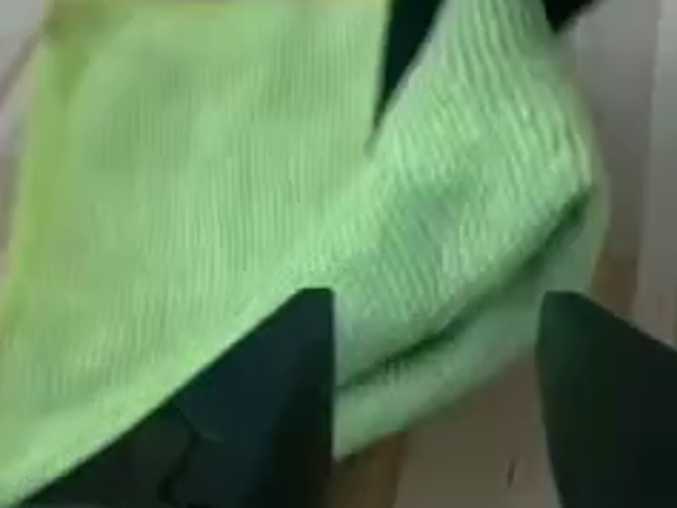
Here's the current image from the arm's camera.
- From this vantage point, how far off is point <527, 129>?
- In this image, the depth of point <527, 129> is roughly 0.175 metres.
- Of the two, point <469, 58> and point <672, 12>, which is closest to the camera?
- Of point <469, 58> and point <672, 12>, nearest the camera position is point <469, 58>.
- What distance is point <452, 406> from the camera at?
- In camera coordinates, point <452, 406> has a depth of 0.205 metres.
- Tell me how far into the scene point <367, 89> sits, measured from the camera.
- The photo places point <367, 89> at a depth of 0.248 metres.
- please estimate depth for point <644, 38>
- From the viewpoint of this photo, point <644, 38> is 0.255 metres away.
